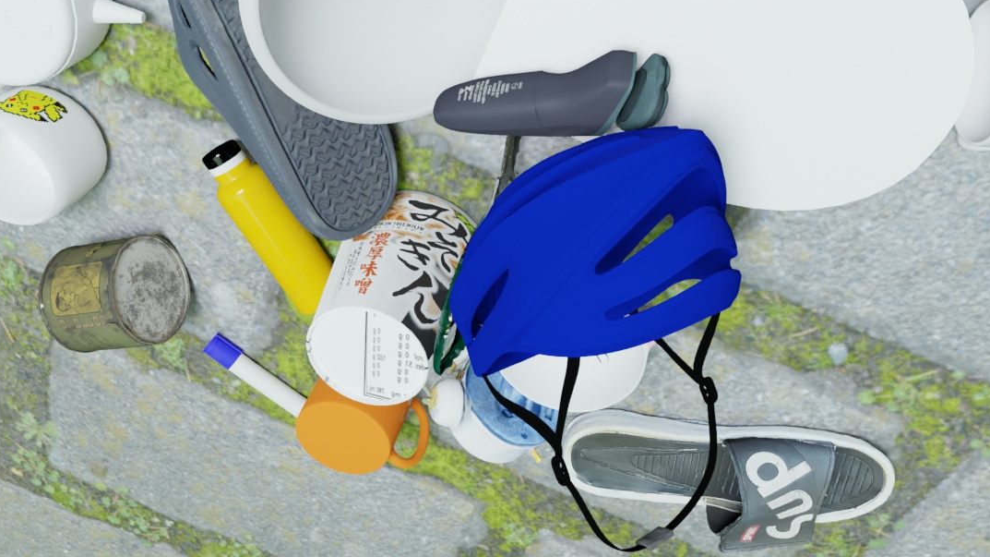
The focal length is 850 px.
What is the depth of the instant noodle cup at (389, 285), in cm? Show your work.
Opposite edges: (414, 190), (354, 400)
Real size ≈ 15.9 cm
Apparent size = √((414 - 354)² + (400 - 190)²) = 218 px
Distance from the camera = focal length · real size / apparent size = 850 · 15.9 / 218 = 62.0 cm
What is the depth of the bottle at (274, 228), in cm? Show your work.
Opposite edges: (210, 150), (319, 301)
Real size ≈ 14.3 cm
Apparent size = √((319 - 210)² + (301 - 150)²) = 186 px
Distance from the camera = focal length · real size / apparent size = 850 · 14.3 / 186 = 65.3 cm
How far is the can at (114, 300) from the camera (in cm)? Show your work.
Opposite edges: (38, 293), (190, 293)
Real size ≈ 12.4 cm
Apparent size = 190 - 38 = 152 px
Distance from the camera = focal length · real size / apparent size = 850 · 12.4 / 152 = 69.3 cm
